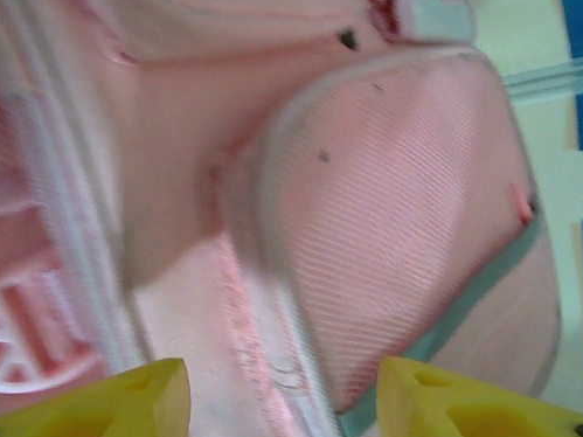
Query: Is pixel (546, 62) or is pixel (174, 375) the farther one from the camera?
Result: Pixel (546, 62).
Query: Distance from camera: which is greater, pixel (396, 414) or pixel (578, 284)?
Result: Pixel (578, 284).
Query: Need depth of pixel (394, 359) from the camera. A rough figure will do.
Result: Approx. 0.09 meters.
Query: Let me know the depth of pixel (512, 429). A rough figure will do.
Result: Approx. 0.07 meters.
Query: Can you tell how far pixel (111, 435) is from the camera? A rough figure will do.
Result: Approx. 0.06 meters.
